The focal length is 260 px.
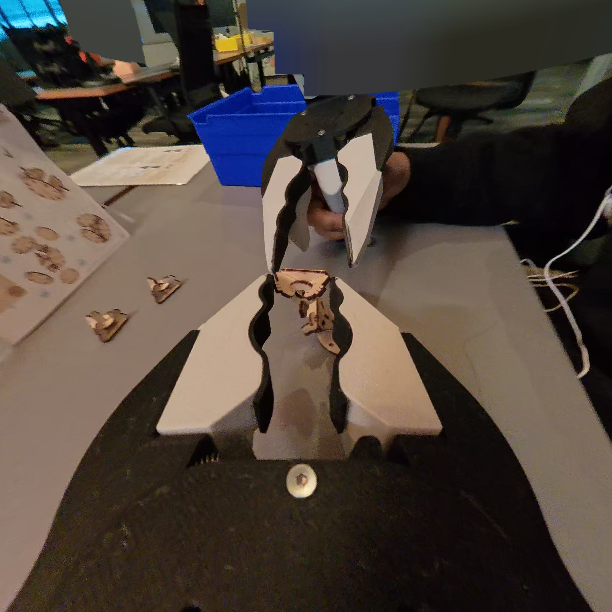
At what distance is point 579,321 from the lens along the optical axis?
0.205 m

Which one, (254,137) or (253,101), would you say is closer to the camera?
(254,137)

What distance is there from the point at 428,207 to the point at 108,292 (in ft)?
1.223

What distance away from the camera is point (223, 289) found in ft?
0.878

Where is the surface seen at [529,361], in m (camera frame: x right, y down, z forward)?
(0.163, 0.041, 0.188)

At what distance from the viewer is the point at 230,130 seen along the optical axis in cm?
36.1

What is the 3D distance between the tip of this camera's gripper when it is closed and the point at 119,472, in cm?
11.7

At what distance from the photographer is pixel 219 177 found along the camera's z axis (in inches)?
16.93

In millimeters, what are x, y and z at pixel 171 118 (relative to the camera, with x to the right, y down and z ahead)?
(-945, -1322, 1810)

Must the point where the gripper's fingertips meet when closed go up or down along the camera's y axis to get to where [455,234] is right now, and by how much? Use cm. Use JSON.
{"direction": "up", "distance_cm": 6.9}

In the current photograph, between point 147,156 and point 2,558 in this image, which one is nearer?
point 2,558

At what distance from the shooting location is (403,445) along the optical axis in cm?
6.1

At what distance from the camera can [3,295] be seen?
234 mm

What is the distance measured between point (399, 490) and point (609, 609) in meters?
0.159

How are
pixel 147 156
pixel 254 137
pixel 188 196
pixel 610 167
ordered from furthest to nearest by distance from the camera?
1. pixel 147 156
2. pixel 188 196
3. pixel 254 137
4. pixel 610 167

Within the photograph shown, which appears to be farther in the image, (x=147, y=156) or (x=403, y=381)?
(x=147, y=156)

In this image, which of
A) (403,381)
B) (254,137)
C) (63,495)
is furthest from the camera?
(254,137)

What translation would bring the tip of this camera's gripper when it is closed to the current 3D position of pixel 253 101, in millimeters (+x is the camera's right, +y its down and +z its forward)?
(-102, -381, 344)

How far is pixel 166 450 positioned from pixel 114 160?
2.468ft

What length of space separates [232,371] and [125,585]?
1.80 inches

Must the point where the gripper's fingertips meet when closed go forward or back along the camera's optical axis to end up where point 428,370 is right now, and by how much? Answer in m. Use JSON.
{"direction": "back", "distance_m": 0.074}

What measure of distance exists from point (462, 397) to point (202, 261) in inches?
11.59

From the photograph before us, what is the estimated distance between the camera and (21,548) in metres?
0.140

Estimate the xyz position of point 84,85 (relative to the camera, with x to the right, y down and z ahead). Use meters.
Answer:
(-1.430, -1.426, 1.661)

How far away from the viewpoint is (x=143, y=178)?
0.494m

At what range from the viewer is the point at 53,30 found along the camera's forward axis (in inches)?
62.20

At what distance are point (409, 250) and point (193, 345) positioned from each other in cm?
26.2
